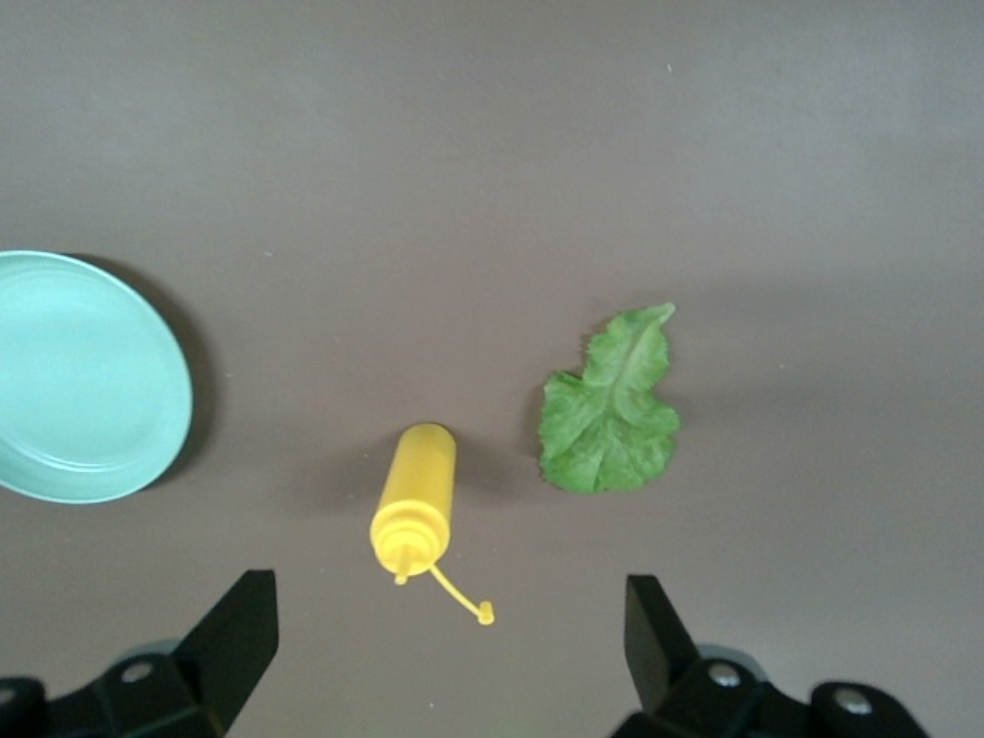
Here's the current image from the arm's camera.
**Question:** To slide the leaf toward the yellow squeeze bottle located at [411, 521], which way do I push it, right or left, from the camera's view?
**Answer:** left

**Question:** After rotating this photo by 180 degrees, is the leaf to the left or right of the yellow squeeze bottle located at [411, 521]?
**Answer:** left

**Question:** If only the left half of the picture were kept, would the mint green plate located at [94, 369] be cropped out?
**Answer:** no

